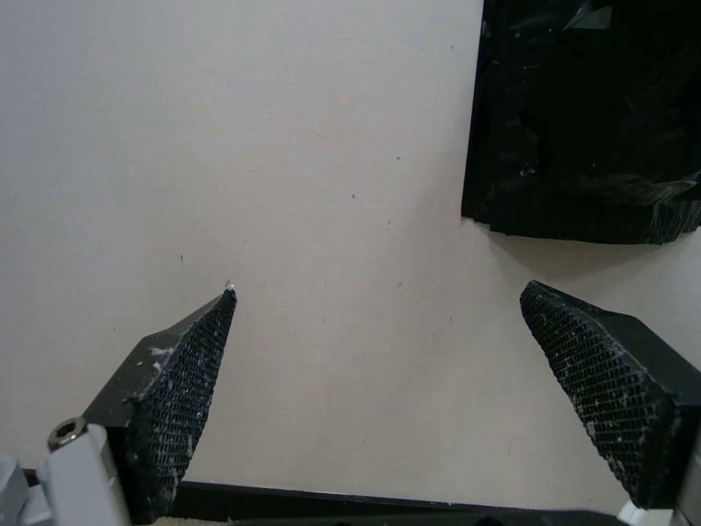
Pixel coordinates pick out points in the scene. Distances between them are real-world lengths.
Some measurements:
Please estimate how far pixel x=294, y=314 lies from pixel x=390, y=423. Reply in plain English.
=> From pixel x=294, y=314 to pixel x=390, y=423 it is 20.0cm.
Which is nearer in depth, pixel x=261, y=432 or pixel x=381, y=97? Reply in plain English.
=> Comparing how far pixel x=261, y=432 and pixel x=381, y=97 are from the camera, the nearer is pixel x=381, y=97.
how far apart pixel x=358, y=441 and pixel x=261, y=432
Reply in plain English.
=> distance from pixel x=358, y=441 to pixel x=261, y=432 is roughly 16.0cm
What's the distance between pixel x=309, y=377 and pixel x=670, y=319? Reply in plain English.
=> Measured point to point, pixel x=309, y=377 and pixel x=670, y=319 are 53.2cm apart.
